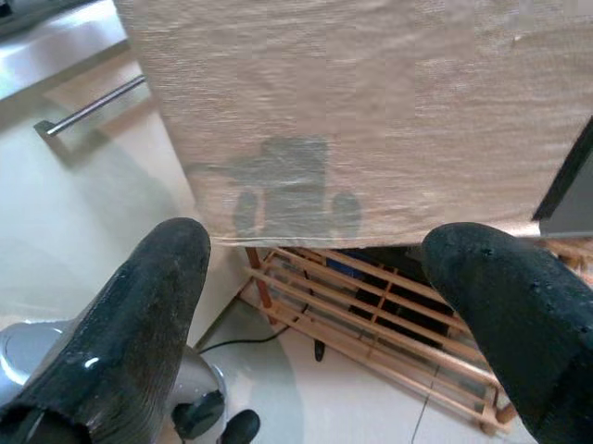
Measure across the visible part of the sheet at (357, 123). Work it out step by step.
Actual span ≈ 30.0 cm
Endpoints: (165, 123), (586, 123)
Span in pixels = 586 - 165 = 421 px
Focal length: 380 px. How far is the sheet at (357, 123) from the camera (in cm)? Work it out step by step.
Depth = focal length * actual span / span in pixels = 380 * 30.0 / 421 = 27.1 cm
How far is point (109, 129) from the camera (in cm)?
50.6
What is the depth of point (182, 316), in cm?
8.2
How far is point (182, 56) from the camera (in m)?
0.253
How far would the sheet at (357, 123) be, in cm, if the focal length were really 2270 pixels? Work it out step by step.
Depth = focal length * actual span / span in pixels = 2270 * 30.0 / 421 = 161.8 cm
